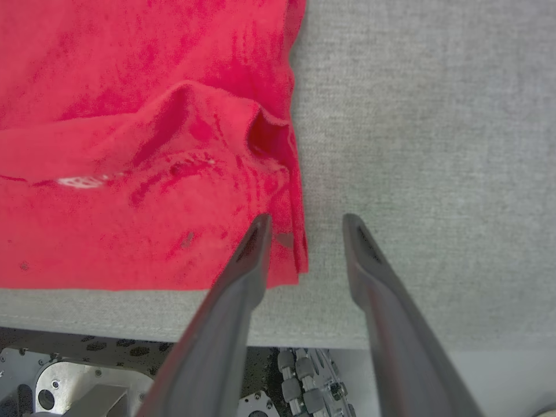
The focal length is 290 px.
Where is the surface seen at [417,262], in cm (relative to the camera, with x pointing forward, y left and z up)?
(11.6, -5.9, -2.3)

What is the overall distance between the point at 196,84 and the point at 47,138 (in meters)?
0.062

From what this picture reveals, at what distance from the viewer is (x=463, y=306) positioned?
0.383 feet

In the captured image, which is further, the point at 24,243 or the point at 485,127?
the point at 24,243

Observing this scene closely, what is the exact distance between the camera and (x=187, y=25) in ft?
0.338

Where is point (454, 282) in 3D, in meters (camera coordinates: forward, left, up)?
(0.115, -0.076, -0.032)

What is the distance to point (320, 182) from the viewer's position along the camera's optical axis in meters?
0.115

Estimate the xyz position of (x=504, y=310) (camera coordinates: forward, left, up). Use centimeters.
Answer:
(11.5, -10.0, -4.5)

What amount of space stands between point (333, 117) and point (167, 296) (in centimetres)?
10.9

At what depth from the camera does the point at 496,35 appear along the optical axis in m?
0.095

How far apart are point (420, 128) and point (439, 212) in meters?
0.035

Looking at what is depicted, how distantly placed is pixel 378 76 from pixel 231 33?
56 millimetres

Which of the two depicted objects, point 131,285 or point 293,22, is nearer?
point 293,22

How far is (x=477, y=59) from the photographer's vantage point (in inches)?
3.84

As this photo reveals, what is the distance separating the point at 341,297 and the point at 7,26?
17.1 centimetres

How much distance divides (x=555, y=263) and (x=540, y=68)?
81mm

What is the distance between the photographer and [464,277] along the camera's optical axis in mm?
115

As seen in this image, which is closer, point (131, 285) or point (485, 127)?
point (485, 127)

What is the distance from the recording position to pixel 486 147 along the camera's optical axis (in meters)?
0.104

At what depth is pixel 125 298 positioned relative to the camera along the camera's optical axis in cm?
13.8

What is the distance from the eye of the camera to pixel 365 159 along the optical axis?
111mm
